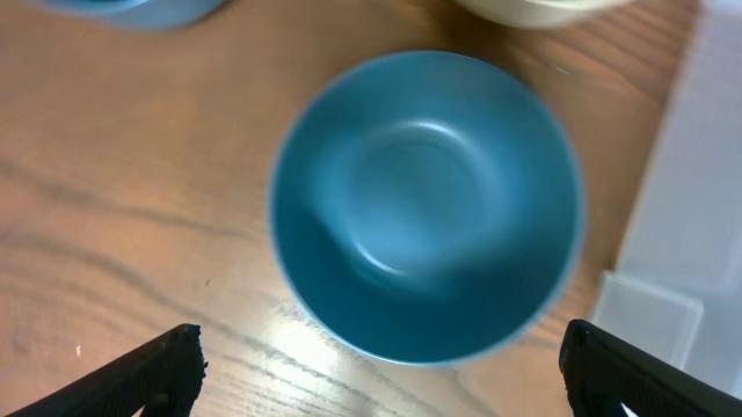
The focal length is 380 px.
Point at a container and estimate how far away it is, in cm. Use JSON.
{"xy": [696, 174], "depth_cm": 26.1}
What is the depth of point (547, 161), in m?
0.212
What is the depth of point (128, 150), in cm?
26.5
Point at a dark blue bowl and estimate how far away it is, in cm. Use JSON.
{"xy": [428, 209], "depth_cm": 26.0}
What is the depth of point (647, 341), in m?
0.262
